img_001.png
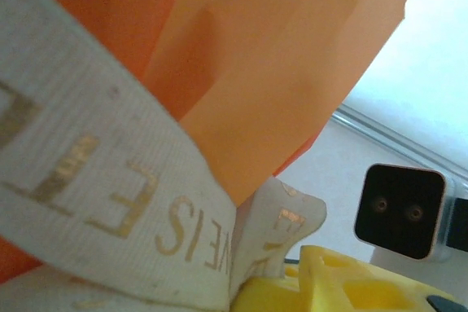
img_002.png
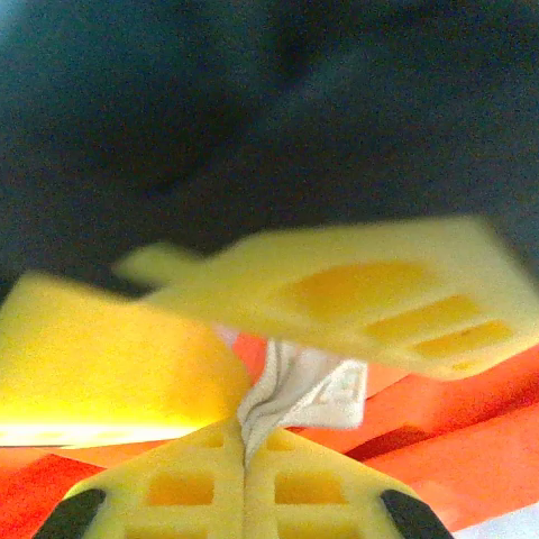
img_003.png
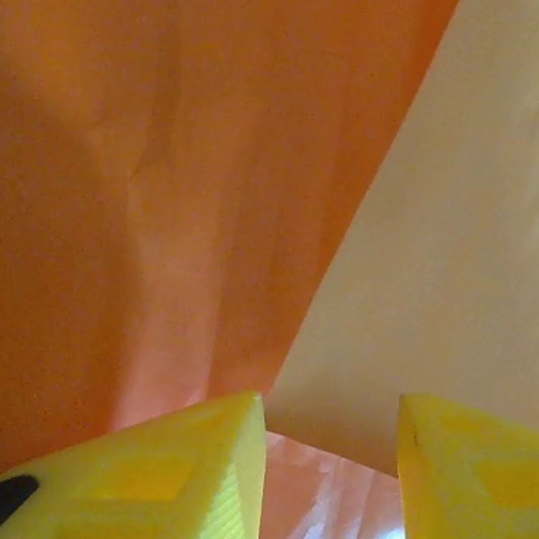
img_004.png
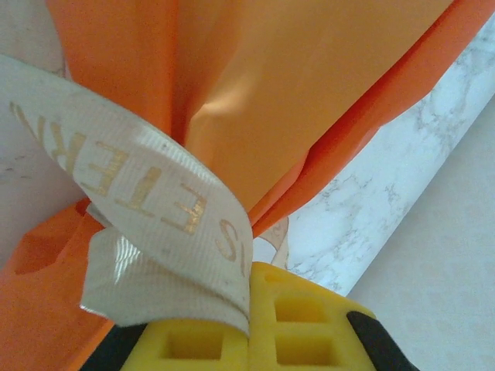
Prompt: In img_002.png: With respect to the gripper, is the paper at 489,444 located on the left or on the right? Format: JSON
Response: {"value": "right"}

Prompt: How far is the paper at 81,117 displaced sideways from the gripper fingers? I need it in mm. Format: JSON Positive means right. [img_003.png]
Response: {"right_mm": -34}

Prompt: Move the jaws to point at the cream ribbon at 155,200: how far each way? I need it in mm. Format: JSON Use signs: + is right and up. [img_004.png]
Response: {"right_mm": -19, "up_mm": 39}

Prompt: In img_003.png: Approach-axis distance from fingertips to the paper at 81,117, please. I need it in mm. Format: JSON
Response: {"value_mm": 6}

